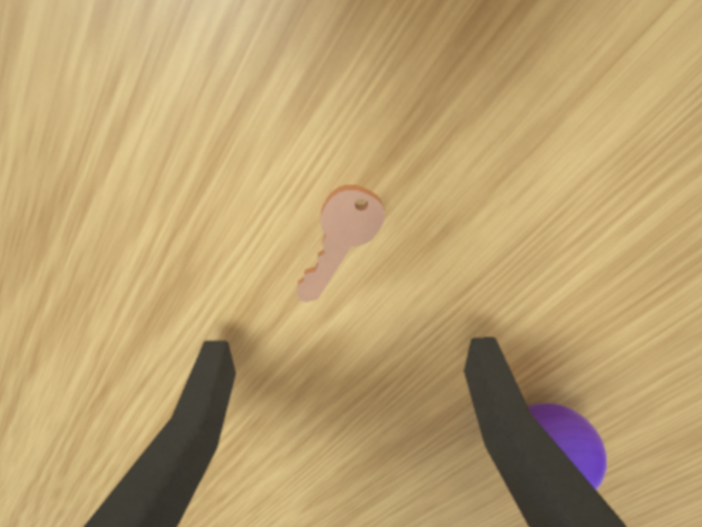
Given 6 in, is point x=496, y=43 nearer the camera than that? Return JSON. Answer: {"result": true}
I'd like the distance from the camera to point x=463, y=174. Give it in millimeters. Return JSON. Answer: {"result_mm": 131}
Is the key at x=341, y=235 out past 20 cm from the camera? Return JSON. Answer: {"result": false}
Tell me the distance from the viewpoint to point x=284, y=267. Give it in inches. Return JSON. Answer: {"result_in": 5.8}
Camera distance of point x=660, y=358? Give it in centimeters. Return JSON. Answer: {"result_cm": 18.5}
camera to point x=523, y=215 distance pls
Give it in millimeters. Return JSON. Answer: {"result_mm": 140}
